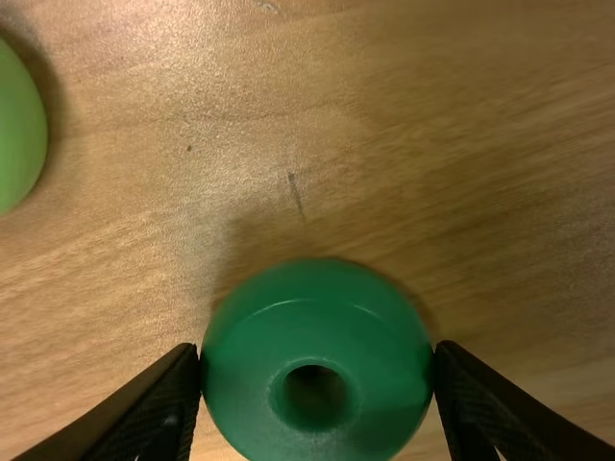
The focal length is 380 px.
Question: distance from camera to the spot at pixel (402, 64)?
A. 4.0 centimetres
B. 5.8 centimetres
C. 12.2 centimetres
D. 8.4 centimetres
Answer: D.

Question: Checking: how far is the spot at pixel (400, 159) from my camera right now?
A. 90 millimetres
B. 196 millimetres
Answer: A.

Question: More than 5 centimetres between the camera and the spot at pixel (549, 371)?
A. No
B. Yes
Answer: B.

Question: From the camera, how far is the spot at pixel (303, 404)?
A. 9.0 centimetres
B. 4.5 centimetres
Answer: A.

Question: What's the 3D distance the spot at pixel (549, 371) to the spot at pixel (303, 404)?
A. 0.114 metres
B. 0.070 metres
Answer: B.

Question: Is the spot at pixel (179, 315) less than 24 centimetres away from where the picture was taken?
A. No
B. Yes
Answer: B.

